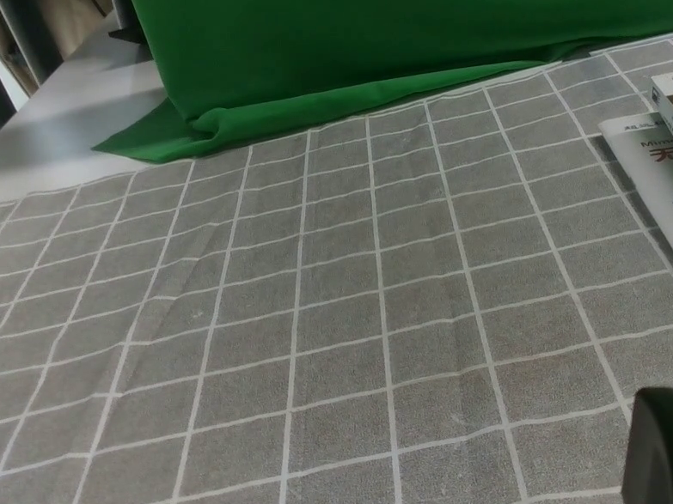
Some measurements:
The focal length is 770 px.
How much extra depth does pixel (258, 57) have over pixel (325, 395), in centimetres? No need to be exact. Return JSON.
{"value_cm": 25}
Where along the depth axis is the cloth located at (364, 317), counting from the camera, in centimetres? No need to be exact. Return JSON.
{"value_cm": 40}
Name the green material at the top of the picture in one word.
Fabric
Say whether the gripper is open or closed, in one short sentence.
I can't tell, because only a dark piece at the right edge, possibly part of the gripper, is in view.
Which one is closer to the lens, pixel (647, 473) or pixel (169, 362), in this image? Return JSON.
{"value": "pixel (647, 473)"}
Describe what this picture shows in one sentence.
A grey cloth with a white grid pattern covers a surface, with green fabric along the top, part of a printed white item at the right edge, and a dark object in the lower right corner.
